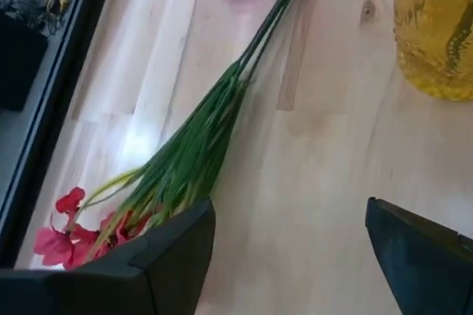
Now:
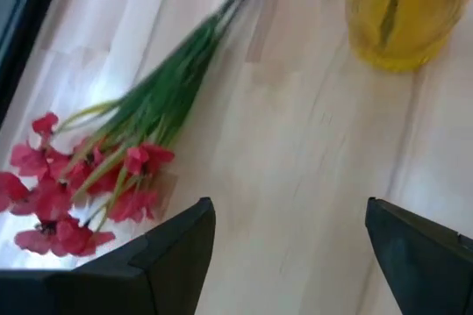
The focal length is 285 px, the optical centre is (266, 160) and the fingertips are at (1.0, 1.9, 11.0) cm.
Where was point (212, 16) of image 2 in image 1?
[235, 64]
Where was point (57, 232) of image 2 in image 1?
out of view
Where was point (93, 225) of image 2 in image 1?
out of view
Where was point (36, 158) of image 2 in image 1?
[60, 242]
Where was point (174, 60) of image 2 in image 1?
[197, 118]
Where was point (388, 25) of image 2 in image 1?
[458, 42]
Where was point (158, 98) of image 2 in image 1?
[183, 162]
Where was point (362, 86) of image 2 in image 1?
[428, 121]
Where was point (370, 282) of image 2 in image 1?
out of view
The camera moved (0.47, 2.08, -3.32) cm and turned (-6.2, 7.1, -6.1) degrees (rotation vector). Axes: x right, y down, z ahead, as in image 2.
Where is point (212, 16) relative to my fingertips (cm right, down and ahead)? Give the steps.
Match in image 1: (235, 64)
Lens distortion: small
Without the rotation = (235, 64) rotated by (6.2, -7.1, 6.1) degrees = (209, 21)
Parallax in y = 21 − 16 = 5 px, too small to triangulate
Depth by eye ≈ 21.8 cm
Right of the camera = (x − centre x) × depth ÷ focal length = (212 − 266) × 21.8 ÷ 285 = -4.1 cm
Down from the camera = (y − centre y) × depth ÷ focal length = (16 − 160) × 21.8 ÷ 285 = -11.0 cm
From the fingertips = (right, down, depth) − fingertips = (-4.1, -11.0, 21.8) − (1.0, 1.9, 11.0) = (-5.1, -12.9, 10.8) cm
If I closed now, would that point be between the fingertips? no
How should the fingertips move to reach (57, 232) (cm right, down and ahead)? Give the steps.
Match in image 1: out of view, so can't triangulate
Depth by eye ≈ 16.1 cm
Right of the camera ≈ -12.0 cm
Down from the camera ≈ 4.2 cm
From the fingertips = (right, down, depth) − fingertips = (-12.0, 4.2, 16.1) − (1.0, 1.9, 11.0) = (-13.0, 2.3, 5.1) cm
If I closed now, would that point be between the fingertips? no
